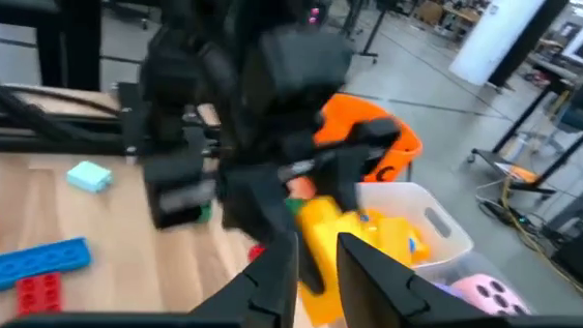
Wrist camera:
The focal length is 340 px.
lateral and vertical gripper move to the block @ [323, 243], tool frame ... right: 1 centimetre / down: 4 centimetres
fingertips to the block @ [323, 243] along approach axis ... 8 centimetres
